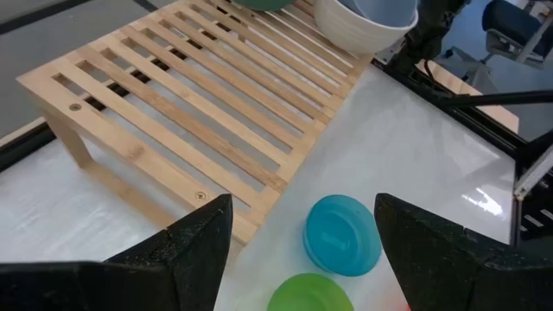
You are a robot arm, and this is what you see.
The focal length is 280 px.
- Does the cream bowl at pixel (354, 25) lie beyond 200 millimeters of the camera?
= yes
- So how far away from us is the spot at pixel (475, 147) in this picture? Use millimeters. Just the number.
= 691
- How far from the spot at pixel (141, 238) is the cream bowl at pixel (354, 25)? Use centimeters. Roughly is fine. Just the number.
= 39
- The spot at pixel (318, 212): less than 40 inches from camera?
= yes
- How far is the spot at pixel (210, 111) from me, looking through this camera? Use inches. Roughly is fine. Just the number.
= 11
